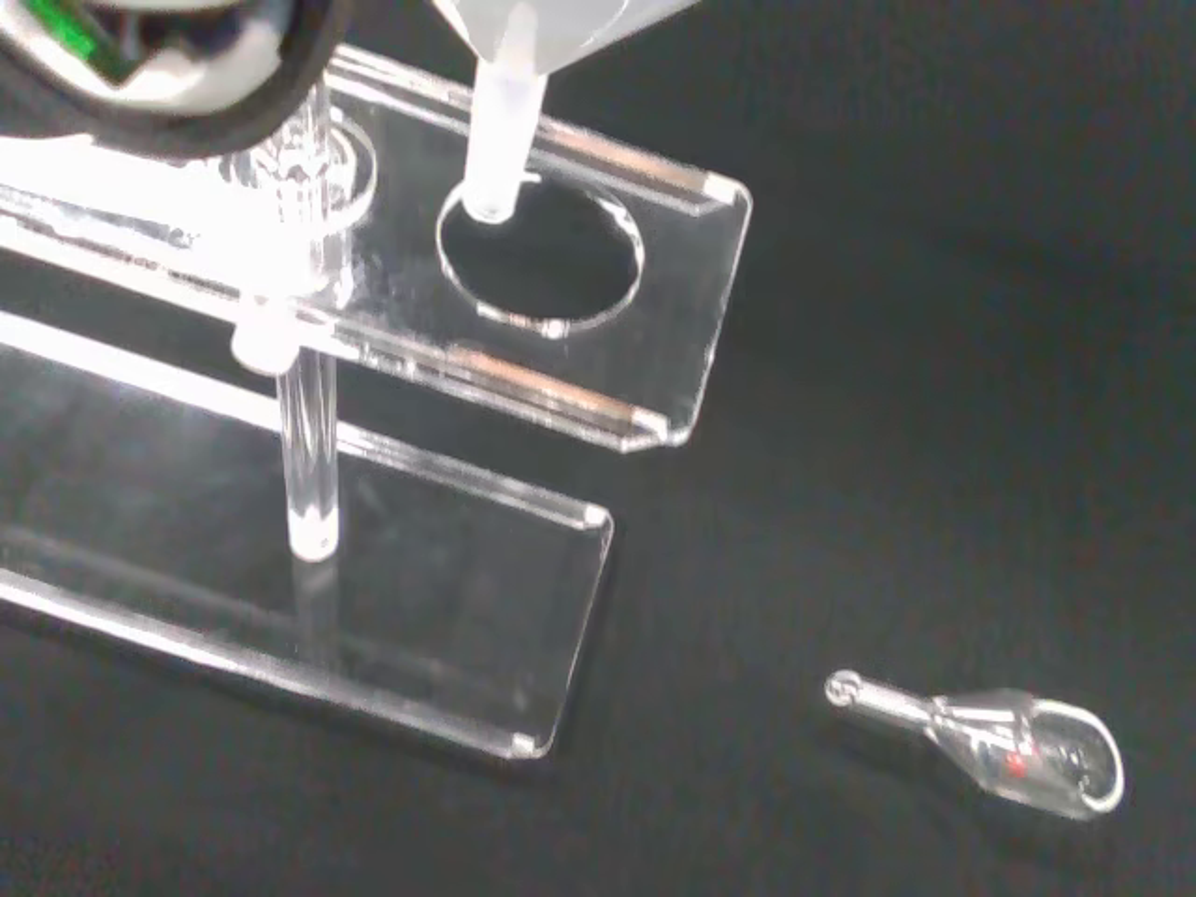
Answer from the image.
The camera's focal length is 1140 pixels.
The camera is 38 cm above the tabletop.
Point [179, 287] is 18 cm above the tabletop.
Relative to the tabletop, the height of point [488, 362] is 18 cm.
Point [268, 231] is 18 cm above the tabletop.
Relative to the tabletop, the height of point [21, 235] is 18 cm.
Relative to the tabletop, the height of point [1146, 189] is 0 cm.
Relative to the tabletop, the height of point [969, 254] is 0 cm.
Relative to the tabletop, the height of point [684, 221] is 18 cm.
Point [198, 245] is 18 cm above the tabletop.
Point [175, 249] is 18 cm above the tabletop.
